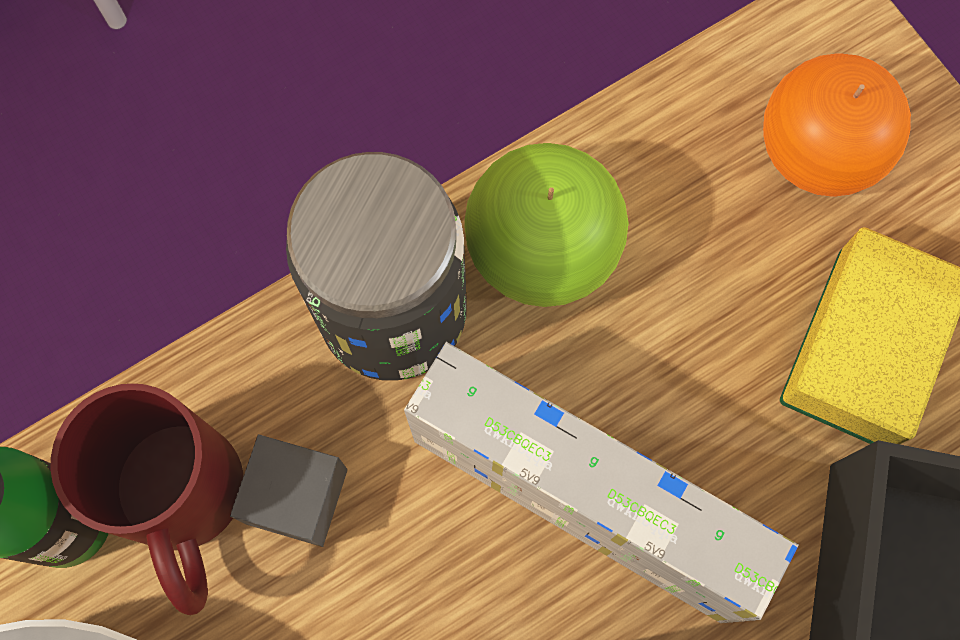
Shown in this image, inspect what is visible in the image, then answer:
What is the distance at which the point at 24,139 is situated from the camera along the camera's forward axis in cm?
167.9

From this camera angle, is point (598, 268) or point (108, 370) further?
point (108, 370)

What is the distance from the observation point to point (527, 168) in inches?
22.35

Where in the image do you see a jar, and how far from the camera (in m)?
(379, 263), 0.497 m

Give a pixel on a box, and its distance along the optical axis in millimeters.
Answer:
(598, 489), 511 millimeters

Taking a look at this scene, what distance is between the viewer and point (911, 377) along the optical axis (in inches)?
22.65

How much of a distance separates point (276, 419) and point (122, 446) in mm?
78

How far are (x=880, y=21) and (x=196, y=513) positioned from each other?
0.47 m

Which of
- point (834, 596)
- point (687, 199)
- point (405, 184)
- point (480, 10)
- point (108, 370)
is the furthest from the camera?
point (480, 10)

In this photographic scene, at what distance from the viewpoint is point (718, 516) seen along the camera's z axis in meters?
0.51

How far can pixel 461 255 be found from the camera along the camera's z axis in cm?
51.8

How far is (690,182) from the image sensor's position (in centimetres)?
64.4

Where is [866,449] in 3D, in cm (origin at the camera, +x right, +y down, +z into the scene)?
(18.0, 6.0, 54.5)

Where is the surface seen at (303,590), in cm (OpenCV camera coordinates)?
(-8.9, 13.6, 58.6)

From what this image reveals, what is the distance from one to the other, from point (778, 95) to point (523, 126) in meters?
1.09

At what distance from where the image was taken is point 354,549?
59.1cm

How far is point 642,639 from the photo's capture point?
579mm

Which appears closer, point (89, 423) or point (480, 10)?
point (89, 423)

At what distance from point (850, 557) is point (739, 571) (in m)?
0.07
